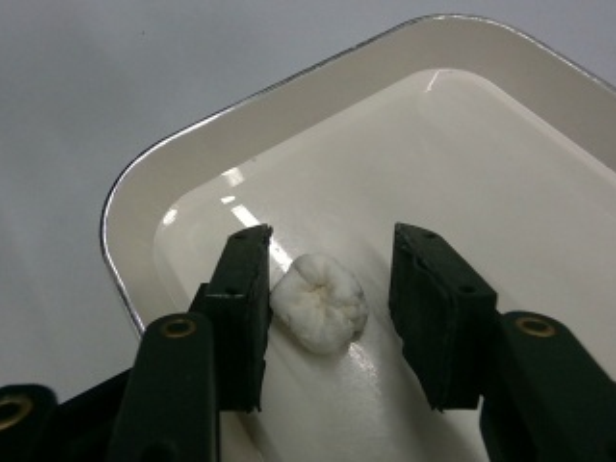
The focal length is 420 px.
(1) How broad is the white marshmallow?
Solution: approx. 2.2 centimeters
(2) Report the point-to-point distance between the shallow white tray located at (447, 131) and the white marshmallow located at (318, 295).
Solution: approx. 8.0 centimeters
